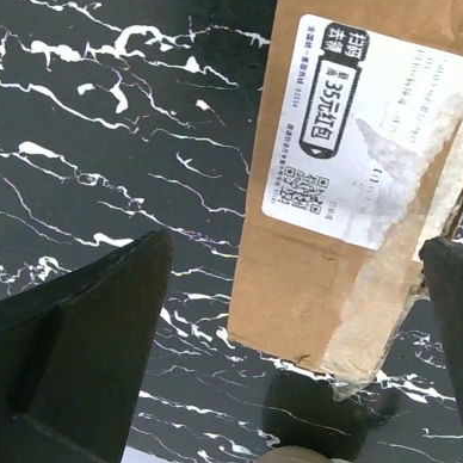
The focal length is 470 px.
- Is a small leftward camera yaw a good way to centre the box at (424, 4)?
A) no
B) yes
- A
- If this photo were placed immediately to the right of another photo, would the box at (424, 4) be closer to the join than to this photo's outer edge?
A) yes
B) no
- B
